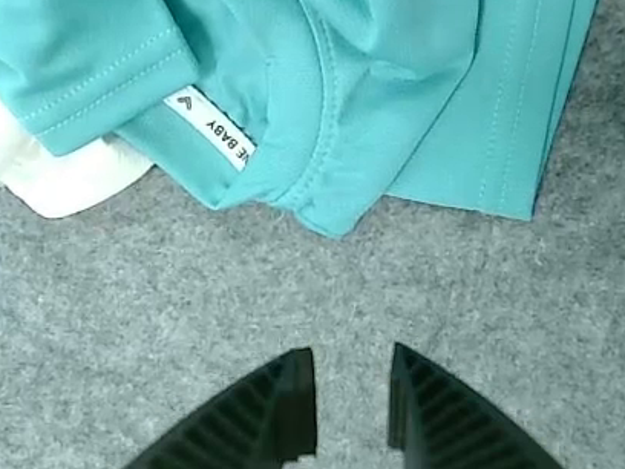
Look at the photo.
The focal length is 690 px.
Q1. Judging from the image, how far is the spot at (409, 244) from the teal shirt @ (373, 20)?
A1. 3.0 in

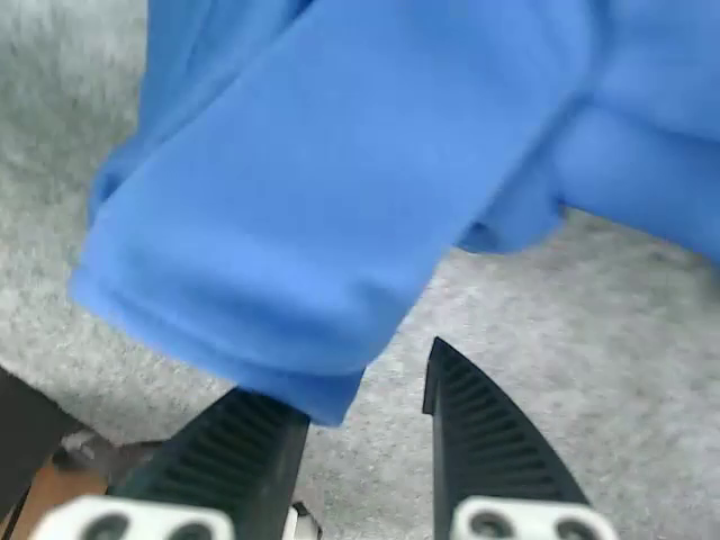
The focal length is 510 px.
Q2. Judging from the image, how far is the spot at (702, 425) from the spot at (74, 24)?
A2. 12.0 in

